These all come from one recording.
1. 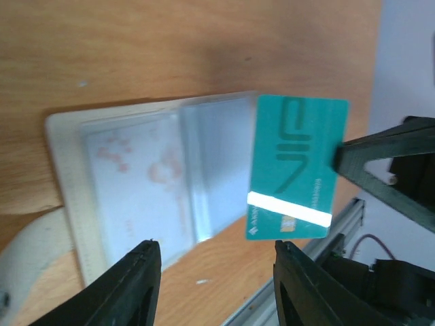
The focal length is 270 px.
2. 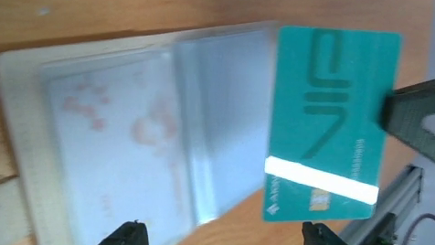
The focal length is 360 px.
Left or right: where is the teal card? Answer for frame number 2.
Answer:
right
